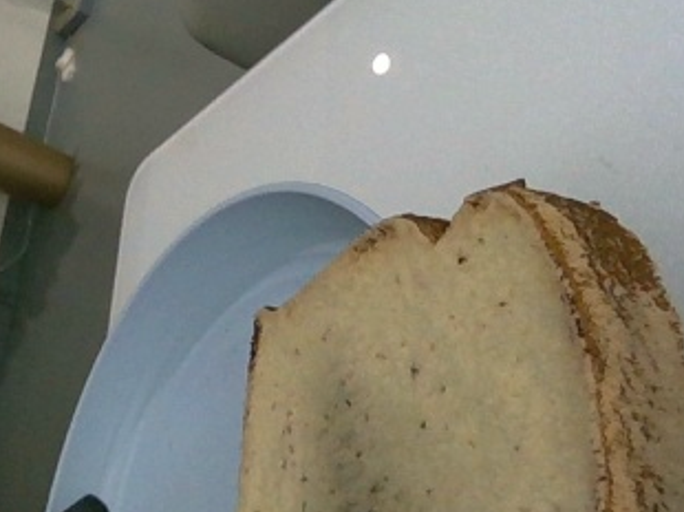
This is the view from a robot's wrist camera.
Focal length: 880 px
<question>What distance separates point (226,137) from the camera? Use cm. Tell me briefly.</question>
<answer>88.1 cm.</answer>
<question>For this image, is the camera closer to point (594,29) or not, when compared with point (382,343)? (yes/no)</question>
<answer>No</answer>
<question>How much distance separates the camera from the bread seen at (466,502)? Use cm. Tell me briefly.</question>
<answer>Approximately 11.5 cm.</answer>
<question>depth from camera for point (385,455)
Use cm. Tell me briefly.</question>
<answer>Close to 13.4 cm.</answer>
